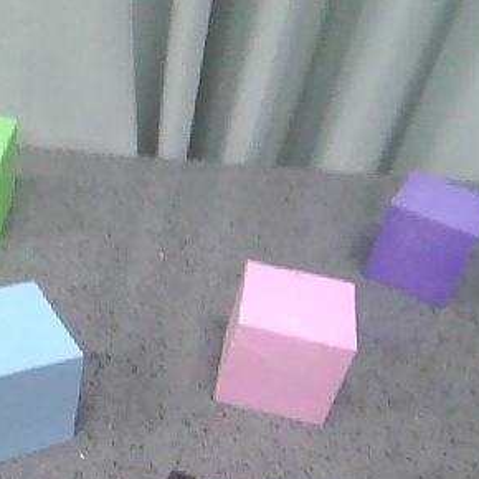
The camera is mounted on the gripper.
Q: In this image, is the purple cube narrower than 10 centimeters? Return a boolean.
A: True
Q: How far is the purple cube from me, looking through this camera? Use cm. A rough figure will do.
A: Around 52 centimeters.
